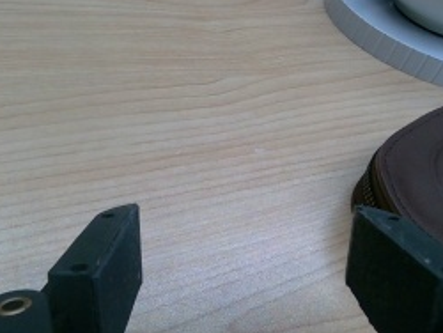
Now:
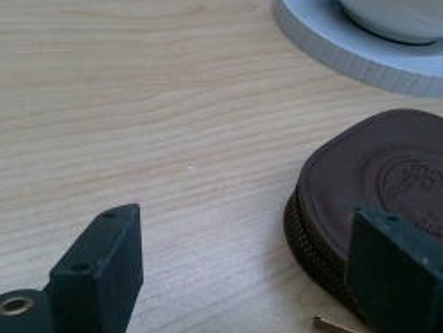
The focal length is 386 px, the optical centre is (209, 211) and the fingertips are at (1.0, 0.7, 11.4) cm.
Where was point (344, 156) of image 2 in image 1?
[417, 144]
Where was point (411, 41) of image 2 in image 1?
out of view
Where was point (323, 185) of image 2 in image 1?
[399, 170]
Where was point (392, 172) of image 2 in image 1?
out of view
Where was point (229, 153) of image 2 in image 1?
[294, 138]
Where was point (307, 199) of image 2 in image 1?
[387, 181]
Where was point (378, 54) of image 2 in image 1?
[434, 49]
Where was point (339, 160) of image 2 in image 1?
[412, 147]
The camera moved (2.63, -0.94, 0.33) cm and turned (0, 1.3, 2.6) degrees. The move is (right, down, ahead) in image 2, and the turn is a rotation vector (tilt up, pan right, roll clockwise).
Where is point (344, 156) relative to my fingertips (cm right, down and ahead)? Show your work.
Same point in image 1: (417, 144)
Lens distortion: small
With the camera's turn undone = (417, 144) rotated by (0, -1.3, -2.6) degrees = (403, 136)
Parallax in x = 403 - 344 = 59 px
Pixels from centre = 403 - 209 = 194 px
Depth = (focal length * move right - pixels from centre * move ahead) / parallax = (386 * 2.63 - 194 * 0.33) / 59 = (1015.18 - 64.02) / 59 = 951.16 / 59 = 16.1 cm
Right of the camera = (x - centre x) * depth / focal length = (344 - 209) * 16.1 / 386 = 5.6 cm
Down from the camera = (y - centre y) * depth / focal length = (156 - 211) * 16.1 / 386 = -2.3 cm
From the fingertips = (right, down, depth) - fingertips = (5.6, -2.3, 16.1) - (1.0, 0.7, 11.4) = (4.6, -3.0, 4.7) cm
Between the fingers? no
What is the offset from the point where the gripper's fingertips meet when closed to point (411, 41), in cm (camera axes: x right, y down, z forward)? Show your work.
Same point in image 1: out of view, so can't triangulate
Estimated depth: about 25.7 cm
Right of the camera: about 13.6 cm
Down from the camera: about -11.4 cm
From the fingertips = (right, down, depth) - fingertips = (13.6, -11.4, 25.7) - (1.0, 0.7, 11.4) = (12.6, -12.1, 14.3) cm
Between the fingers? no
